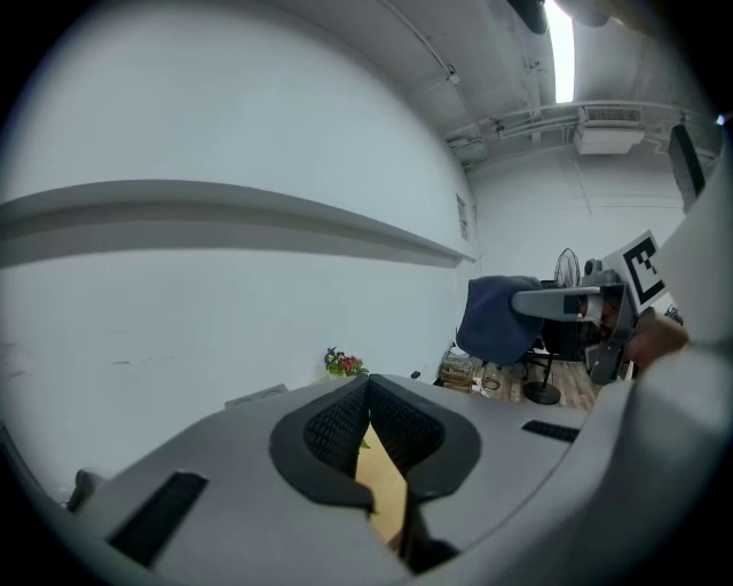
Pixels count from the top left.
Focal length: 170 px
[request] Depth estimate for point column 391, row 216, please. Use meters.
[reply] Roughly 0.874 meters
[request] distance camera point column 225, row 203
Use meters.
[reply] Roughly 0.450 meters
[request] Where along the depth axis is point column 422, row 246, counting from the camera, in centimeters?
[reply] Roughly 144.3 centimeters
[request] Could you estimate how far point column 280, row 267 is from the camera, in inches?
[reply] Roughly 25.0 inches
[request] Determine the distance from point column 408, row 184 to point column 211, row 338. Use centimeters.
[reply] Roughly 130.5 centimeters
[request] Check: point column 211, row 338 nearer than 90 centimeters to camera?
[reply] Yes
